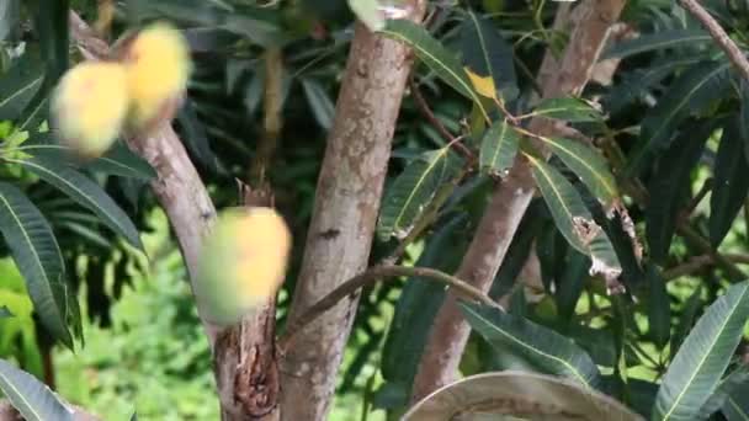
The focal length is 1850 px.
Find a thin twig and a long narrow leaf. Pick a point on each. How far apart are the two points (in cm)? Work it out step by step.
Thin twig: pixel (372, 278), depth ~ 185.9 cm
Long narrow leaf: pixel (532, 344), depth ~ 170.8 cm
Gap across the image ~ 15.8 cm
Depth gap = 185.9 - 170.8 = 15.1 cm
Straight-line distance = sqrt(gap across the image**2 + depth gap**2) = sqrt(15.8**2 + 15.1**2) = 21.9 cm
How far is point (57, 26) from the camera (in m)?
1.243
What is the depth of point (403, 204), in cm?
182.1
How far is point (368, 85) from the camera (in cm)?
189.4
